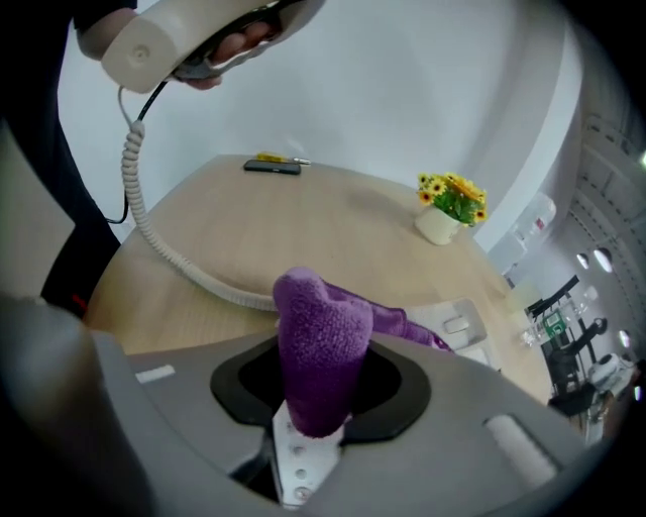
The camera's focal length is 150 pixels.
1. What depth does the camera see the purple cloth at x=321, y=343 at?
6.6 centimeters.
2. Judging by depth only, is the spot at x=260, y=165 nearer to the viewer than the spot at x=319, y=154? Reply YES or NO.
YES.
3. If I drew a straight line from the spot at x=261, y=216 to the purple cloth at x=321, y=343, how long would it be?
24.4 centimeters.
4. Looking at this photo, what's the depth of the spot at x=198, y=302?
13.3 centimeters.
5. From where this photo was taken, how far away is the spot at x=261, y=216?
25.4 centimeters.
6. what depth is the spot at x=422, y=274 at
25.1 centimeters.
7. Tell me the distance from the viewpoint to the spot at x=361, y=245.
26.3 centimeters.
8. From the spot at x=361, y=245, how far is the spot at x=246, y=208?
22.3 centimeters.
